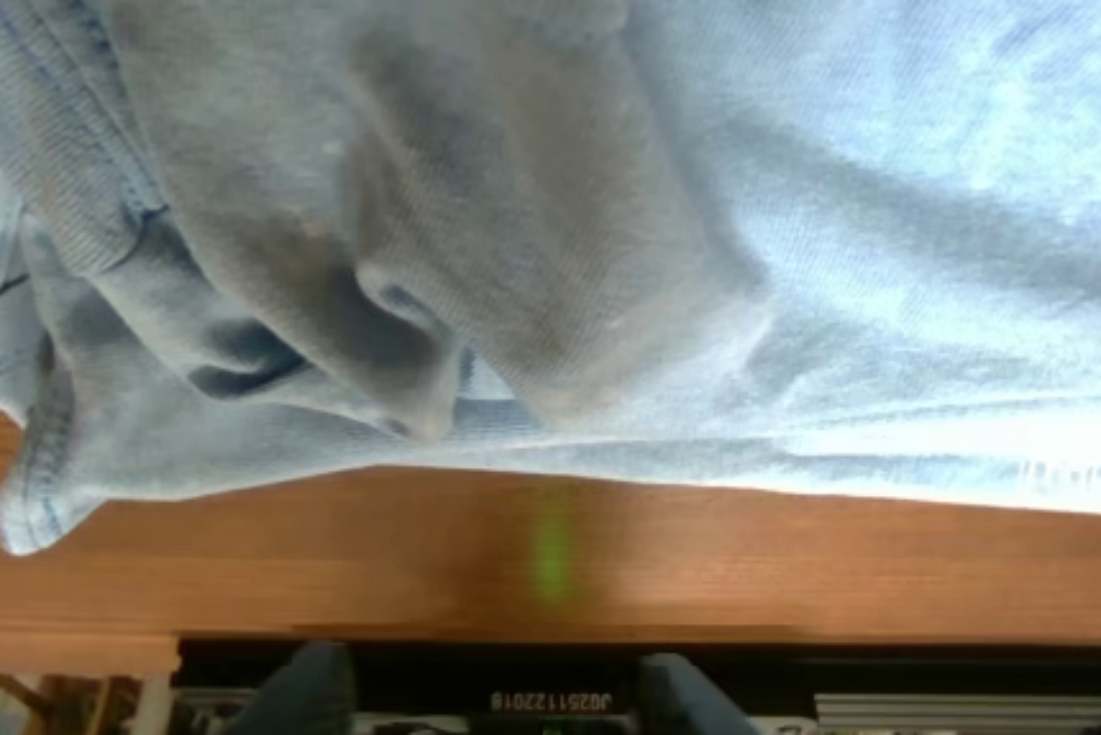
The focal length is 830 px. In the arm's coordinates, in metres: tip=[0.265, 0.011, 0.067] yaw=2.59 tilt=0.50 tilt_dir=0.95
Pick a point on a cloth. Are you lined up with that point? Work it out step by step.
Cloth: pixel (795, 211)
Where the gripper would land: (508, 357)
Error right in the image ~ 0.042 m
Error up in the image ~ 0.010 m
Image right, in the arm's axes = (cos(yaw), sin(yaw)) = (cos(2.59), sin(2.59)) = (-0.852, 0.524)
Image up, in the arm's axes = (-sin(yaw), cos(yaw)) = (-0.524, -0.852)
Move = error right * image right + error up * image up = 0.042 * (-0.852, 0.524) + 0.010 * (-0.524, -0.852) = (-0.041, 0.013) m
New position = tip + move = (0.265, 0.011) + (-0.041, 0.013) = (0.224, 0.024) m
Distance to move = sqrt((-0.041)**2 + 0.013**2) = 0.043 m
Lined up (within 0.02 m)? 0.043 >= 0.02, so no
